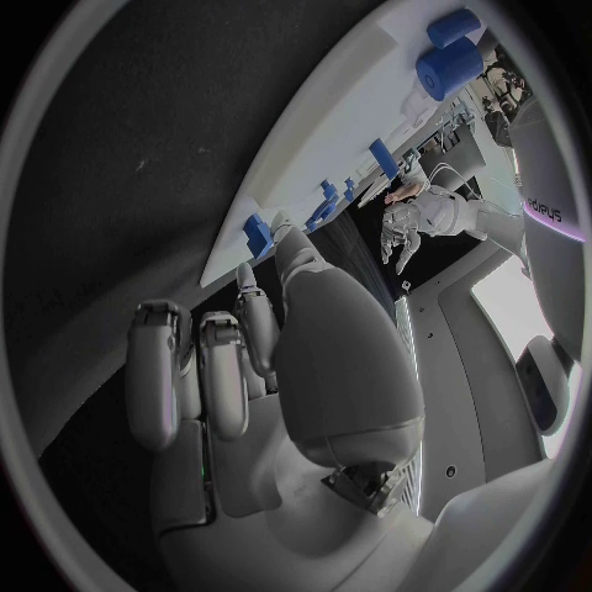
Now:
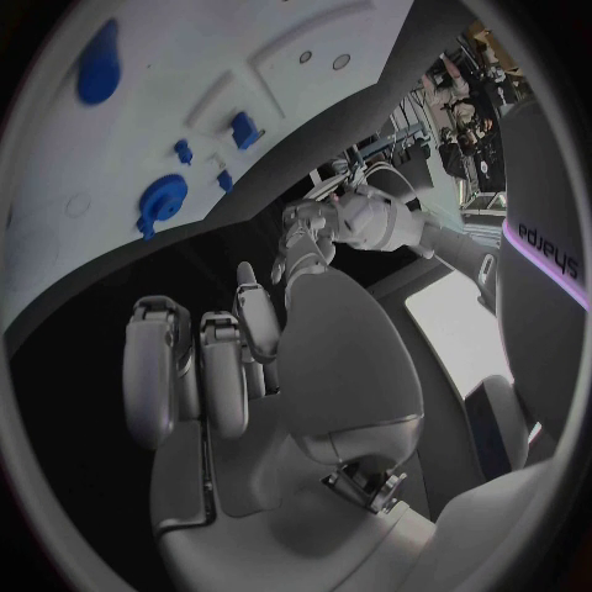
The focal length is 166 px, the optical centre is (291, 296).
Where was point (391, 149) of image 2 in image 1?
[441, 134]
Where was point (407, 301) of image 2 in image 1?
[473, 286]
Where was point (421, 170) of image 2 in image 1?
[471, 149]
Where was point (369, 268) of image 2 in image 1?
[433, 255]
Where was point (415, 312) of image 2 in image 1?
[481, 297]
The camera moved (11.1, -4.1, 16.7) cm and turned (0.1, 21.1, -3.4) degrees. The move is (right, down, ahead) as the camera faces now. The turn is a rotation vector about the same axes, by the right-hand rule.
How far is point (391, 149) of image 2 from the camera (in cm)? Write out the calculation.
Match in image 1: (441, 134)
Lens distortion: too large to triangulate
Depth ≈ 97.9 cm
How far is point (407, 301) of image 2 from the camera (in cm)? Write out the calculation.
Match in image 1: (473, 286)
Lens distortion: too large to triangulate
Depth ≈ 215.8 cm
